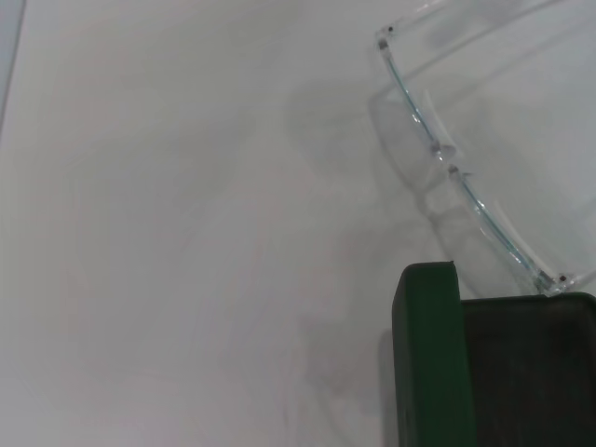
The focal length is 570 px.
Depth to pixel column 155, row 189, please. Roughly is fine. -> 14 in.
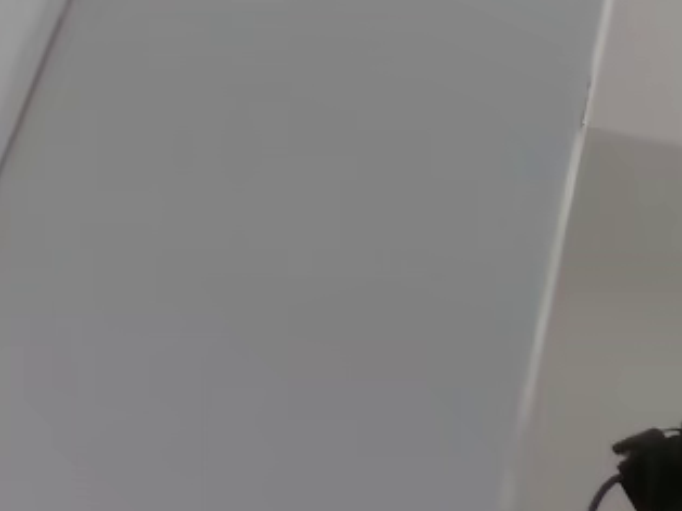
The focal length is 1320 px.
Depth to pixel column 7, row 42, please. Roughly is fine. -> 35 in.
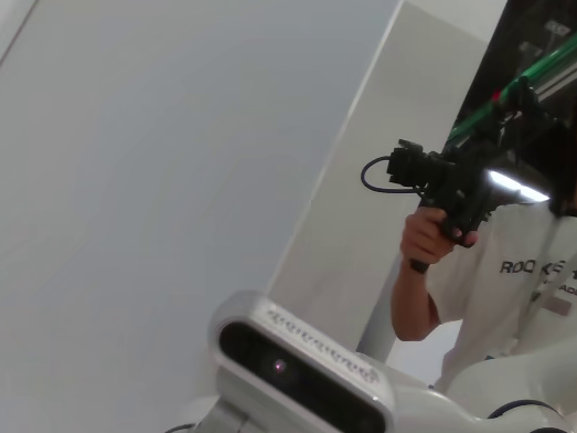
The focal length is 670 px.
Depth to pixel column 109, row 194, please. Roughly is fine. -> 31 in.
